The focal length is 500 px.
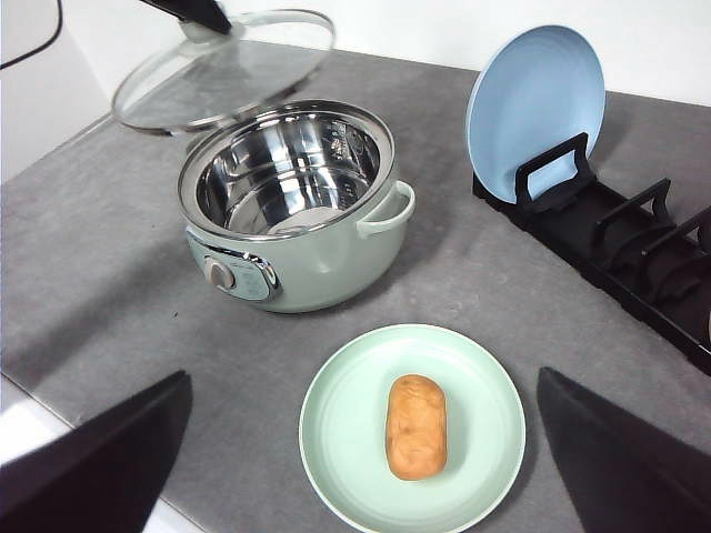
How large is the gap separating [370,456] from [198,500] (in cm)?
15.9

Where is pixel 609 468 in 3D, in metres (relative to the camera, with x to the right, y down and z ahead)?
(0.045, 0.037, 0.092)

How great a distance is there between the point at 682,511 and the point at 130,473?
3.64 inches

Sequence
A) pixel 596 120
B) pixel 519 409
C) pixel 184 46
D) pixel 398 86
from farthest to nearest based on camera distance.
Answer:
pixel 398 86
pixel 596 120
pixel 184 46
pixel 519 409

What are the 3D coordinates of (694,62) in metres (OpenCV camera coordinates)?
(0.456, -0.280, 0.696)

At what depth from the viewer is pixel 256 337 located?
561 mm

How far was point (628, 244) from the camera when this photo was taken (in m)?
0.54

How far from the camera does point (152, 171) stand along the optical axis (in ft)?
2.62

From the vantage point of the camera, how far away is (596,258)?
1.765ft

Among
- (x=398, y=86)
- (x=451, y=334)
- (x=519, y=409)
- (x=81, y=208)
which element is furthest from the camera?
(x=398, y=86)

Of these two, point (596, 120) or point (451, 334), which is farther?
point (596, 120)

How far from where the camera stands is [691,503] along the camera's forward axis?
7.2cm

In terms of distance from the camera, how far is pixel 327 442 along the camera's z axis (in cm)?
46.0

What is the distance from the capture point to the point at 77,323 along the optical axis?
2.005 ft

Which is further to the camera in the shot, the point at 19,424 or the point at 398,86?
the point at 398,86

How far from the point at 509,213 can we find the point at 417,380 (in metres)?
0.28

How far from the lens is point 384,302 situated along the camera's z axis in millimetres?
569

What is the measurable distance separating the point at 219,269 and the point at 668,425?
436mm

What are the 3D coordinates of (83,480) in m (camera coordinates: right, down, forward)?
(-0.045, 0.034, 0.080)

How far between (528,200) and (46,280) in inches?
24.74

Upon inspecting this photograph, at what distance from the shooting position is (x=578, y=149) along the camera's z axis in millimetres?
608

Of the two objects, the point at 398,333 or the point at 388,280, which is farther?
the point at 388,280

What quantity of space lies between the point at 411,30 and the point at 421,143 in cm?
27.3
